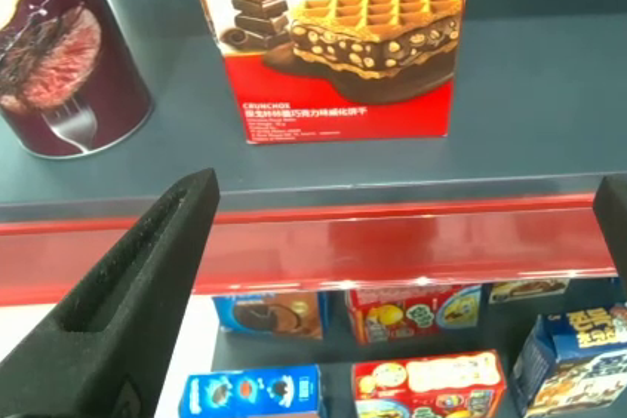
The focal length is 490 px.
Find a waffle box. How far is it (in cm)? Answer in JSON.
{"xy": [335, 17], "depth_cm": 18.6}
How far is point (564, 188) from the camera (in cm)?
21.3
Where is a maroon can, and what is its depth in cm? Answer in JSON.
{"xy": [9, 2], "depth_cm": 17.9}
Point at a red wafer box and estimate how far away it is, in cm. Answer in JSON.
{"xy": [429, 390], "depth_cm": 46.1}
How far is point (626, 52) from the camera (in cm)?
26.6
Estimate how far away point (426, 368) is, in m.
0.473
